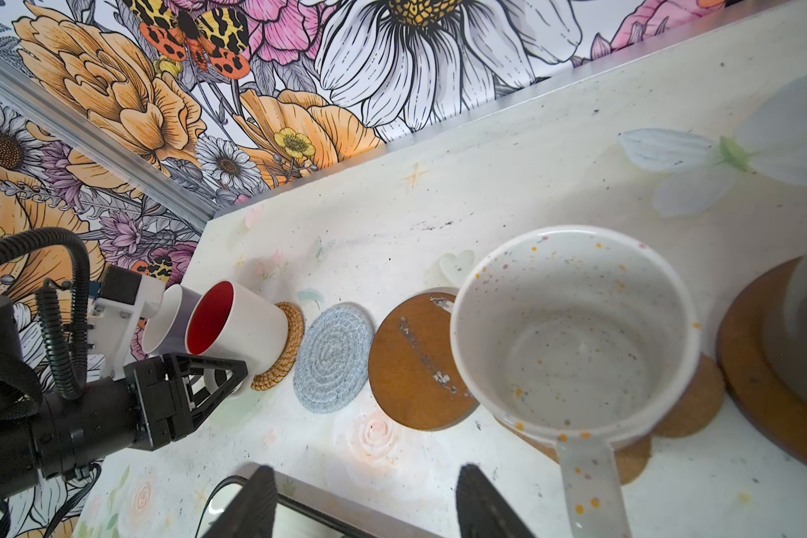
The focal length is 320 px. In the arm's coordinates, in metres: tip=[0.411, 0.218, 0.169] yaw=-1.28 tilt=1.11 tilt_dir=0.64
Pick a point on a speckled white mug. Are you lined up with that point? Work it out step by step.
Speckled white mug: pixel (575, 328)
Spot straight below the gripper: (502, 490)
Offset right in the image ≈ 0.068 m
Offset up in the image ≈ 0.085 m
Image right, in the arm's axes = (cos(yaw), sin(yaw)) = (cos(-1.28), sin(-1.28)) = (0.287, -0.958)
Image up, in the arm's axes = (-sin(yaw), cos(yaw)) = (0.958, 0.287)
Move = offset right × image right + offset up × image up = 0.068 × (0.287, -0.958) + 0.085 × (0.958, 0.287) = (0.101, -0.041) m
New position = tip + move = (0.411, 0.218) + (0.101, -0.041) = (0.512, 0.177) m
Distance to move = √(0.101² + (-0.041)²) = 0.109 m
Lined up (within 0.02 m)? 0.109 ≥ 0.02, so no
